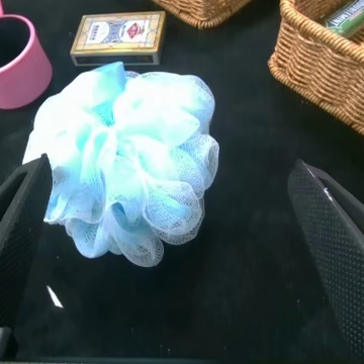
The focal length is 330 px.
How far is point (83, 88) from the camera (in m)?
0.215
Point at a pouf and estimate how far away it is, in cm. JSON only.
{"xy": [127, 162], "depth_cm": 18.4}
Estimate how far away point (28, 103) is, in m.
0.353
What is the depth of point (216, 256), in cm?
24.8
